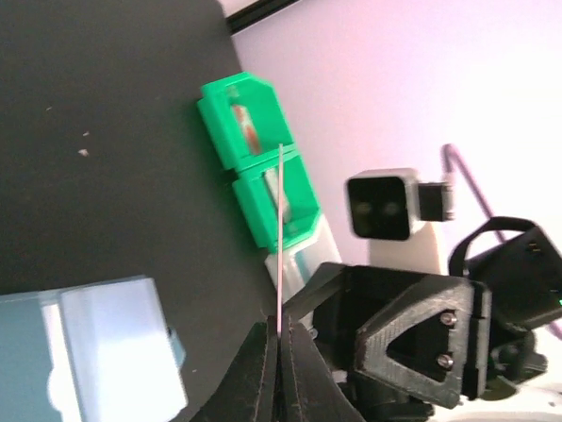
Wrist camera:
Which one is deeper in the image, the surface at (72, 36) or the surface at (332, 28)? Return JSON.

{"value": "surface at (332, 28)"}

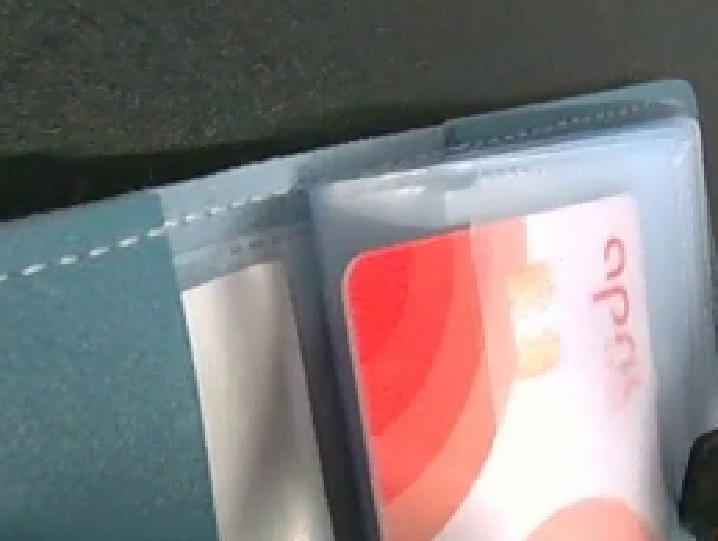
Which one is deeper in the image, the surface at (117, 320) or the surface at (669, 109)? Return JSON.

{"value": "surface at (669, 109)"}

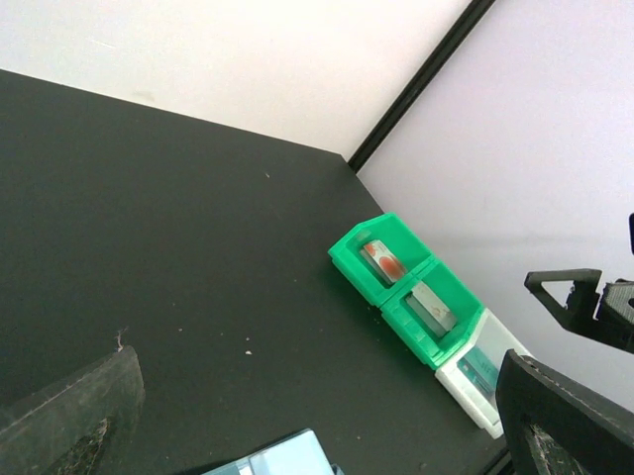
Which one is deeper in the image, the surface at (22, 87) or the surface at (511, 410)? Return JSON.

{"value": "surface at (22, 87)"}

